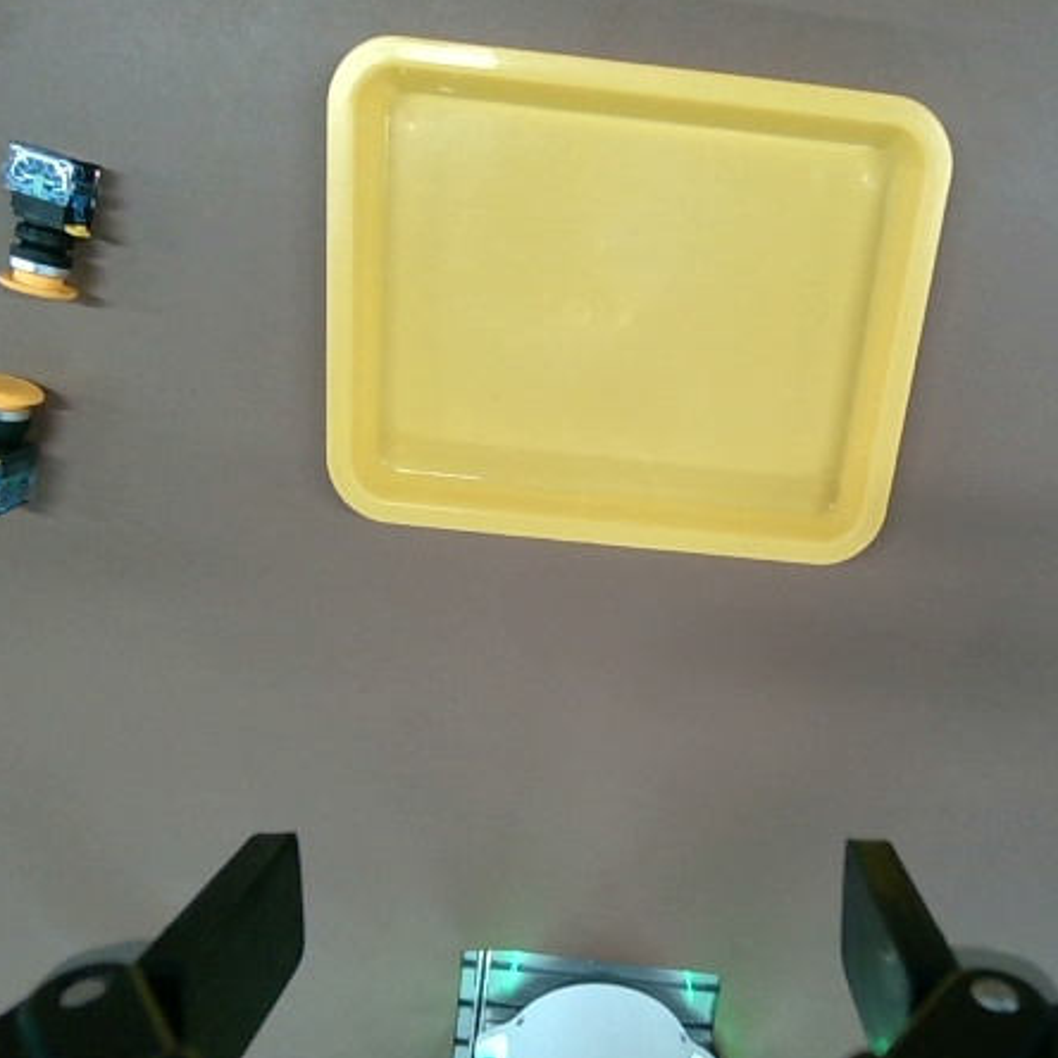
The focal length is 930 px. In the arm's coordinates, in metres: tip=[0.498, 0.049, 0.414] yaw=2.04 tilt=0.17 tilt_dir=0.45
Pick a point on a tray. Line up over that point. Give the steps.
Tray: pixel (625, 289)
Spot straight below the gripper: (621, 428)
Offset right in the image ≈ 0.004 m
Offset up in the image ≈ 0.082 m
Image right, in the arm's axes = (cos(yaw), sin(yaw)) = (cos(2.04), sin(2.04)) = (-0.452, 0.892)
Image up, in the arm's axes = (-sin(yaw), cos(yaw)) = (-0.892, -0.452)
Move = offset right × image right + offset up × image up = 0.004 × (-0.452, 0.892) + 0.082 × (-0.892, -0.452) = (-0.075, -0.033) m
Target = tip + move = (0.498, 0.049) + (-0.075, -0.033) = (0.423, 0.016) m
Length of the move = √((-0.075)² + (-0.033)²) = 0.082 m
Lined up already (within 0.02 m)? 0.082 ≥ 0.02, so no
